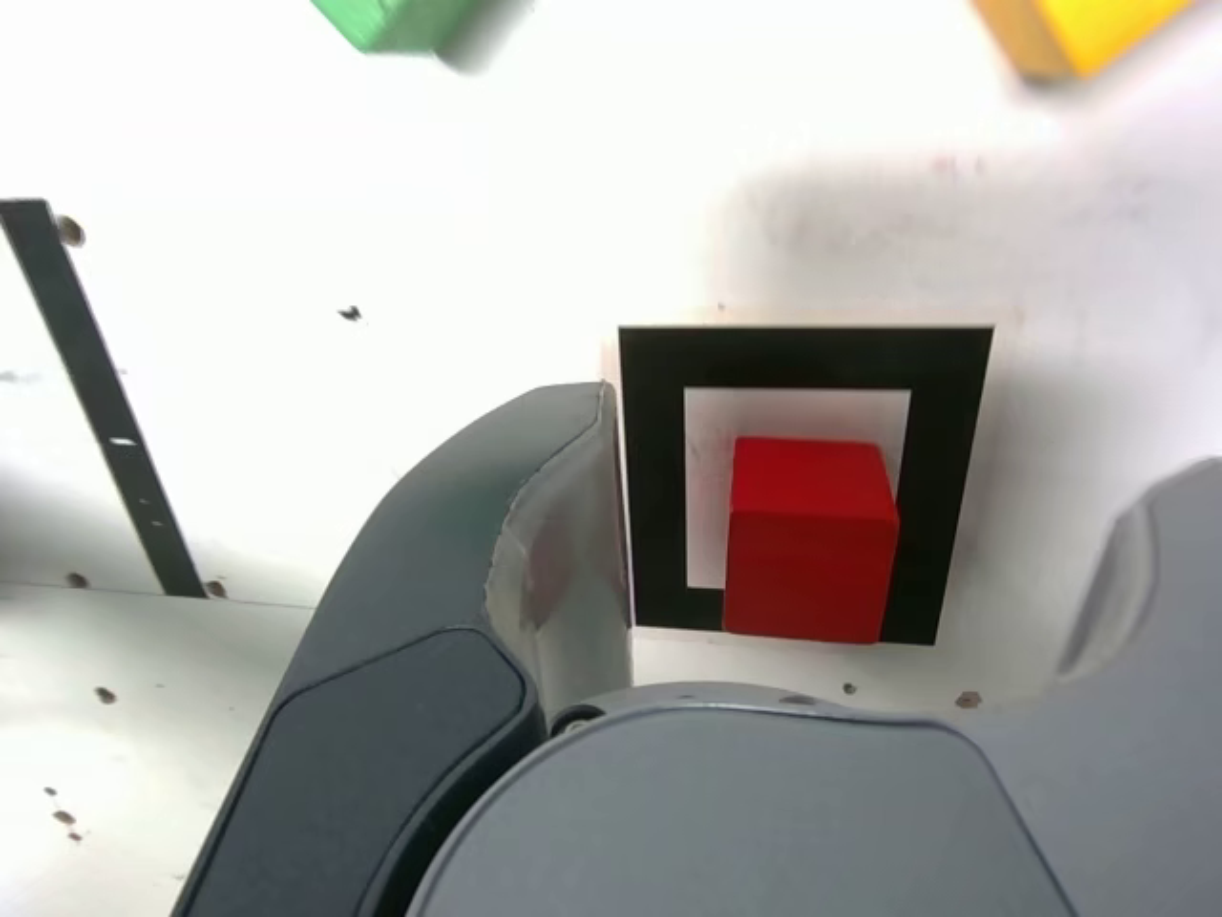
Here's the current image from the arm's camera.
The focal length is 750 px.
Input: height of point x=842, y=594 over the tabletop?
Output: approx. 4.1cm
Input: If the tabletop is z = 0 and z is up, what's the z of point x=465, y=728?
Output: approx. 15.4cm
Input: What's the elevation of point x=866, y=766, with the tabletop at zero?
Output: approx. 15.7cm
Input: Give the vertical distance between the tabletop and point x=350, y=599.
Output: approx. 14.0cm
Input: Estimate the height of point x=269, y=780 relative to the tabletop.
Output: approx. 16.1cm
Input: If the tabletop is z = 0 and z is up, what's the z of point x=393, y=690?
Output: approx. 15.1cm
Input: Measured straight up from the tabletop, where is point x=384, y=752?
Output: approx. 15.7cm
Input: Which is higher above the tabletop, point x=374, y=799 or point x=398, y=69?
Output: point x=374, y=799
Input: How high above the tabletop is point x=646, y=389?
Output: approx. 0.0cm
